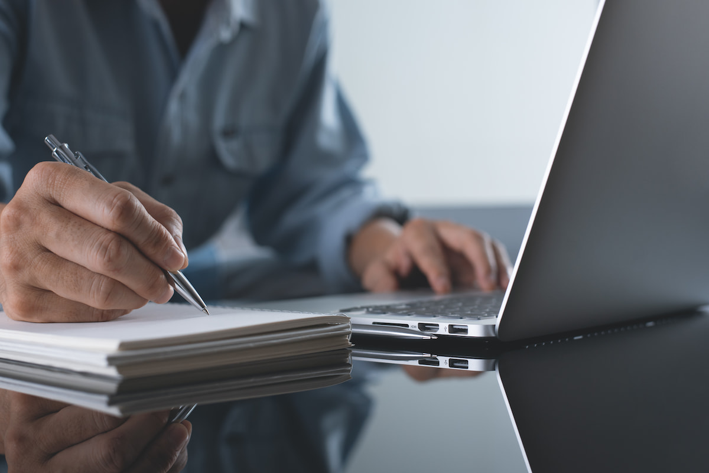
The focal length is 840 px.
How long is the silver pen near <84, 164> please?
A: 562 millimeters B: 130 millimeters C: 345 millimeters D: 212 millimeters
B
Estimate depth: the silver pen near <84, 164>.
A: 993 millimeters B: 465 millimeters C: 2120 millimeters D: 218 millimeters
B
